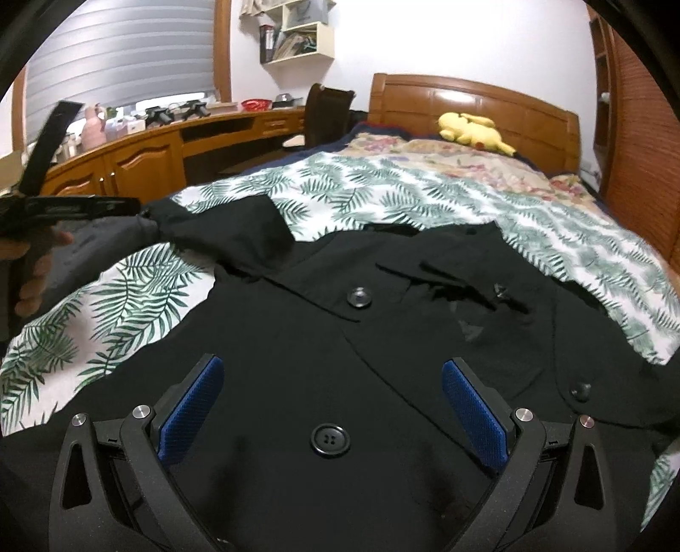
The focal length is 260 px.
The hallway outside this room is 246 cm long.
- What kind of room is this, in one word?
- Bedroom
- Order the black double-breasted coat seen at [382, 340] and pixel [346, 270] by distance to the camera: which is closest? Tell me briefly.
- That's the black double-breasted coat seen at [382, 340].
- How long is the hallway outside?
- 246 cm
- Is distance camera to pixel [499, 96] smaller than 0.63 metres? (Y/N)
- N.
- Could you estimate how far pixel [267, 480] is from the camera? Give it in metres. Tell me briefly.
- Its depth is about 0.107 metres.
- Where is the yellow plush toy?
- It is lying on the bed, next to the wooden headboard.
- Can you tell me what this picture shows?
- A black coat with large buttons is spread out on a bed with leaf-patterned bedding, seen between two gripper fingers with blue pads, with another gripper held by a hand at the left.
